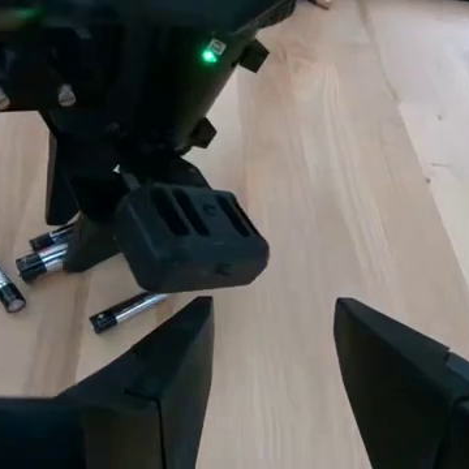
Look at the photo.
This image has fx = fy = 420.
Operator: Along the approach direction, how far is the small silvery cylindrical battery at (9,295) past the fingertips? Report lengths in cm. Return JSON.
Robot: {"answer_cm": 9.9}
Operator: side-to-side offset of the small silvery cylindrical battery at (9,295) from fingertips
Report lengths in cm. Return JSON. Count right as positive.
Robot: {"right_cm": -13.0}
